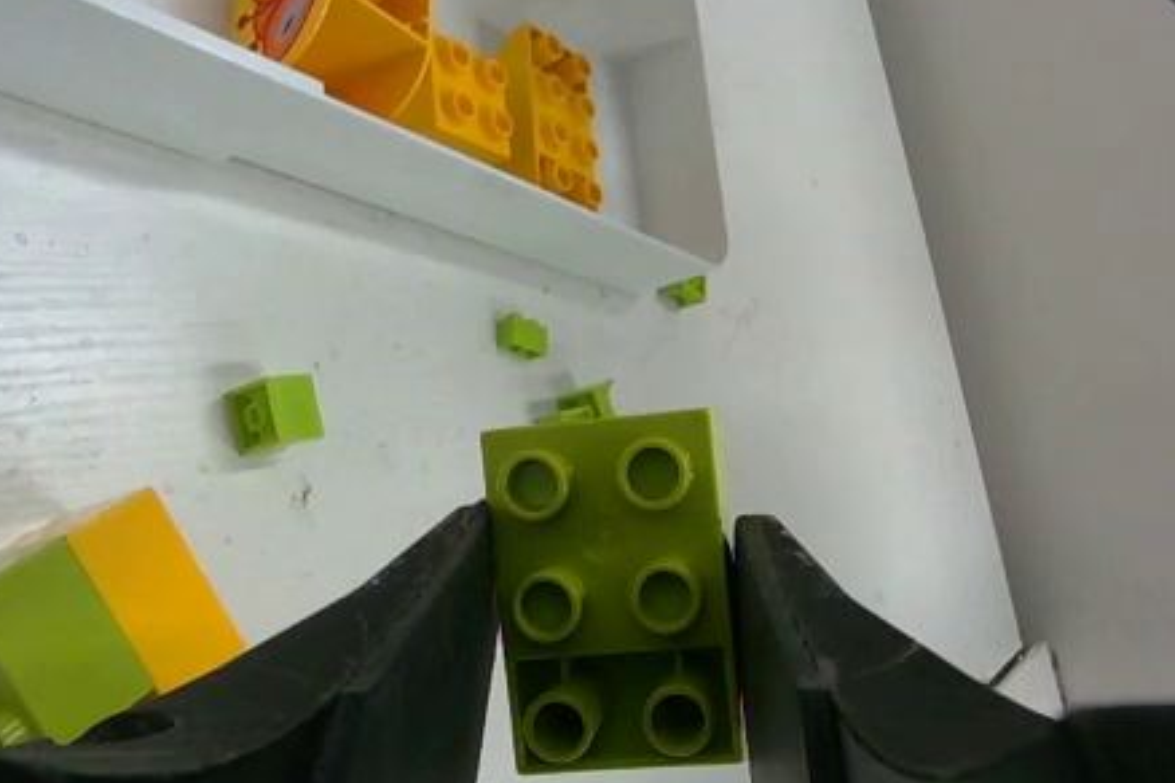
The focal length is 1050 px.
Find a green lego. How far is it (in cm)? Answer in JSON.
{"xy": [604, 505], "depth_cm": 14.2}
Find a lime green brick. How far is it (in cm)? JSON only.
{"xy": [14, 647], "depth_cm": 16.9}
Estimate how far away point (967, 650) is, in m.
0.63
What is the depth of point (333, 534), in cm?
26.4
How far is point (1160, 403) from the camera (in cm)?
69.6
